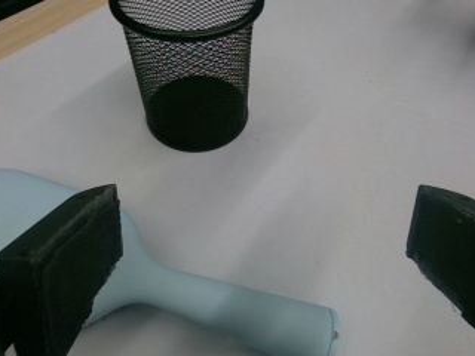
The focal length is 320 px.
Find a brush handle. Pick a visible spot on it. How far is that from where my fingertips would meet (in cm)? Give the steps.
Where the fingertips would meet: pixel (263, 199), depth ≈ 11.4 cm
Brush handle: pixel (282, 325), depth ≈ 15.5 cm
Ahead = object depth - fingertip depth = 15.5 - 11.4 = 4.1 cm
Right of the fingertips ≈ 1.3 cm
Down from the fingertips ≈ 6.4 cm
Distance = √(ahead² + right² + down²) = √(4.1² + 1.3² + 6.4²) = 7.7 cm
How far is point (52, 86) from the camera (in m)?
0.281
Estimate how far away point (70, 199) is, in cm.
8.3
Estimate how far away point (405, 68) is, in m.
0.313
